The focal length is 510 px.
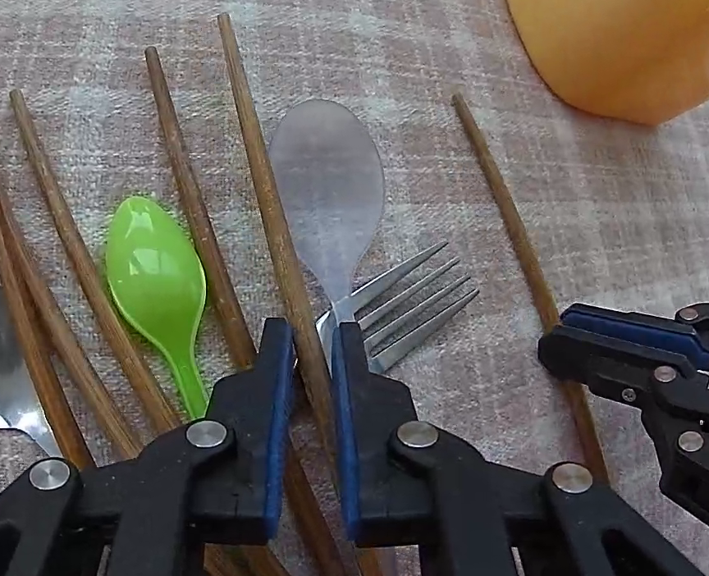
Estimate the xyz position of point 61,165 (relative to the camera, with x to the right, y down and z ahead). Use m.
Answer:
(-0.081, -0.032, 0.121)

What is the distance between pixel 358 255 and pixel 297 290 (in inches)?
0.99

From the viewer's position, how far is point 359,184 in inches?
6.14

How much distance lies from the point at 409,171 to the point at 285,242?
0.179 feet

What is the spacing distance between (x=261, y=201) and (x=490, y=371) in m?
0.091

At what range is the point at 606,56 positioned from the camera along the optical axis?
17.6cm

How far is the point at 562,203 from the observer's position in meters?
0.193

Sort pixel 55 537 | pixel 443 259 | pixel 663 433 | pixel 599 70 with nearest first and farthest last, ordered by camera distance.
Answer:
pixel 55 537 < pixel 663 433 < pixel 443 259 < pixel 599 70

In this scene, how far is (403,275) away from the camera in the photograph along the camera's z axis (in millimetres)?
155

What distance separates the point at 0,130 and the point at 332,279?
0.107 m

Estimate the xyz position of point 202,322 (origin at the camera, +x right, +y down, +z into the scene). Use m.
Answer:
(-0.040, 0.010, 0.129)

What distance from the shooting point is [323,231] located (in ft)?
0.483

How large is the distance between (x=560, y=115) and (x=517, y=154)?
42 mm

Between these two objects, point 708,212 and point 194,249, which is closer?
point 194,249

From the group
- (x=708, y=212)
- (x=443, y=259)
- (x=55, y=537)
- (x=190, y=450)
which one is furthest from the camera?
(x=708, y=212)

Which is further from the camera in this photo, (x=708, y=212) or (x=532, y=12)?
(x=708, y=212)

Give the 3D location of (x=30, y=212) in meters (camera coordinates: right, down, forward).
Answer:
(-0.087, -0.018, 0.115)

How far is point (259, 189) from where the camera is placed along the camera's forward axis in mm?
139

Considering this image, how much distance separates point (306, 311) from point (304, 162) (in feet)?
0.157

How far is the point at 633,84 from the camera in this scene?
7.32 inches

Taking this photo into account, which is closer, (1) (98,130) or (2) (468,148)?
(1) (98,130)

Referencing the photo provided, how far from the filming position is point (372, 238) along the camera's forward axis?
0.507 ft

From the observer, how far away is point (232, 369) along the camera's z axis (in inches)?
5.12
